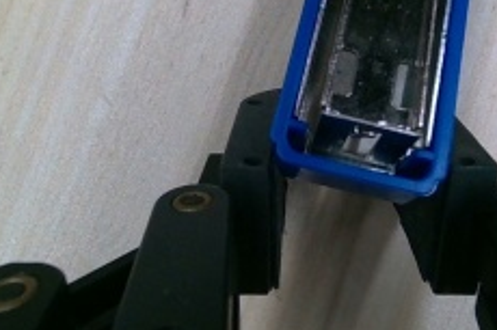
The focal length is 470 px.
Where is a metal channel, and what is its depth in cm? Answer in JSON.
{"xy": [370, 78], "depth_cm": 6.6}
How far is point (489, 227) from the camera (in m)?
0.07
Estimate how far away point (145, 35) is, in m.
0.12
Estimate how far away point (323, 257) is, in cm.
10.9
